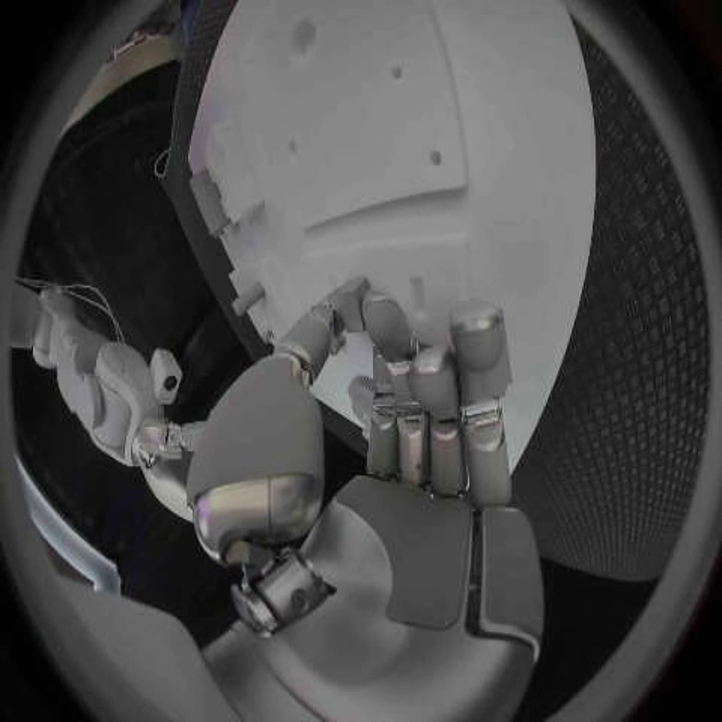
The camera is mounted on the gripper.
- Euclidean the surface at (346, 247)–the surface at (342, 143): 0.05 metres
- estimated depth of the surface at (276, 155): 0.10 metres
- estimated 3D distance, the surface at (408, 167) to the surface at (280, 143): 0.09 metres
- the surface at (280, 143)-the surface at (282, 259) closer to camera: the surface at (280, 143)
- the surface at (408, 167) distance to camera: 0.07 metres
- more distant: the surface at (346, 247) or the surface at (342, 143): the surface at (346, 247)
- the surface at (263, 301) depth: 0.22 metres
